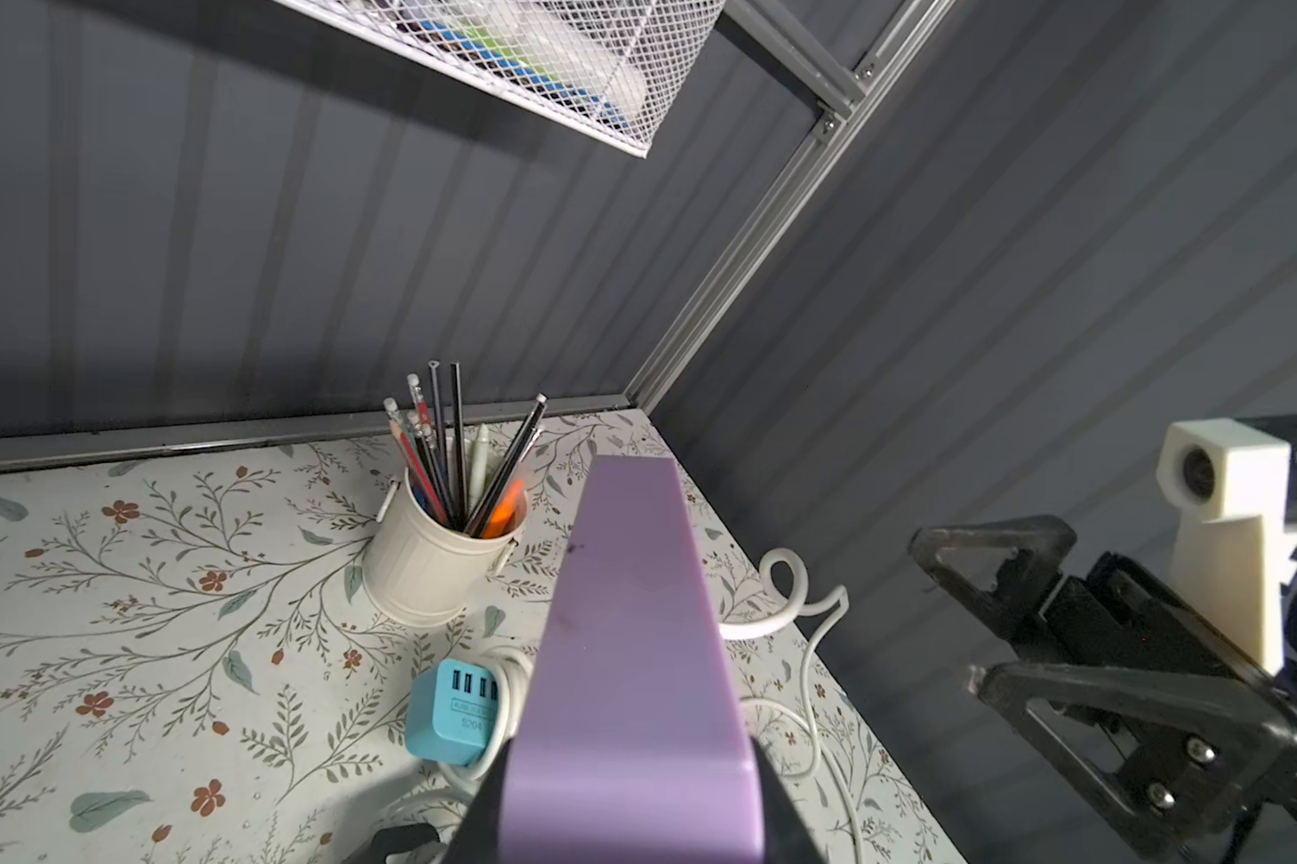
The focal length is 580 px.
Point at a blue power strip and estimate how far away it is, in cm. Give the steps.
Pixel: (449, 710)
Edges: (410, 703), (495, 720)
Span in pixels = √((495 − 410)² + (720 − 703)²) = 87 px
Actual span ≈ 5.6 cm
Distance from the camera = focal length × actual span ÷ span in pixels = 580 × 5.6 ÷ 87 = 37.3 cm
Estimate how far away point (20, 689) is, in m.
0.32
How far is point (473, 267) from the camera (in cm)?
53.8
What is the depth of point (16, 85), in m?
0.29
